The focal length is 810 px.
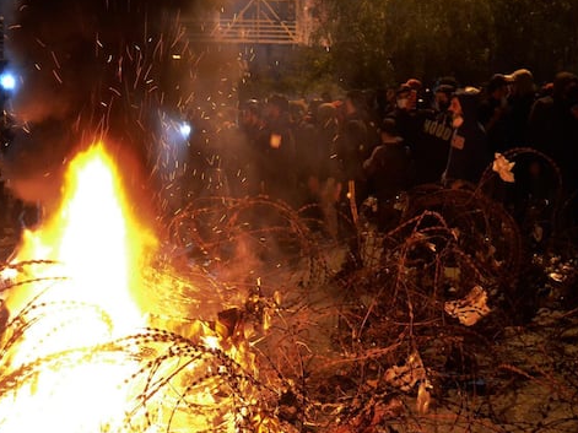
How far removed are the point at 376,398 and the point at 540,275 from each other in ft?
11.4

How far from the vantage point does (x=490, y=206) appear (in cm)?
641

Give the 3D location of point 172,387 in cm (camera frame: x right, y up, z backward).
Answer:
(-79, -115, -544)

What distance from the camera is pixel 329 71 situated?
2439 centimetres

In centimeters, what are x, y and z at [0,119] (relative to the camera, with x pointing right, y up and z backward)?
(-655, 220, -1846)

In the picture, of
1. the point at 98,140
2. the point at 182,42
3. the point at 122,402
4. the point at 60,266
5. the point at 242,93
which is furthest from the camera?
the point at 242,93

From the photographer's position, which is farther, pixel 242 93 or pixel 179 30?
pixel 242 93

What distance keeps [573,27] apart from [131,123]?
13.1 m

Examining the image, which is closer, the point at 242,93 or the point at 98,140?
the point at 98,140

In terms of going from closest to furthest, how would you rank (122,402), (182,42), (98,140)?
1. (122,402)
2. (98,140)
3. (182,42)

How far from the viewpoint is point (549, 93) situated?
10368 millimetres

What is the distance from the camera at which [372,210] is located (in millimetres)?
12392

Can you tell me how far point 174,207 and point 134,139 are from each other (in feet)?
5.17

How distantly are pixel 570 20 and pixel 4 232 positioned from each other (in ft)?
45.8

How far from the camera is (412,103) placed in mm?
10806

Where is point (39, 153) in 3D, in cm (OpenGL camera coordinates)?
(-319, 80, -1042)

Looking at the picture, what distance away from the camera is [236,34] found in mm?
28175

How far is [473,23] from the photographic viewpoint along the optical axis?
19693mm

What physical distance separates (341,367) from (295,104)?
9490 mm

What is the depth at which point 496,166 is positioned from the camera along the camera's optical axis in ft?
23.2

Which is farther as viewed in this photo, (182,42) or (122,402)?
(182,42)

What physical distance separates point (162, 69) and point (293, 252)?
3.25m

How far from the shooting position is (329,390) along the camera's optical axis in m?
5.83
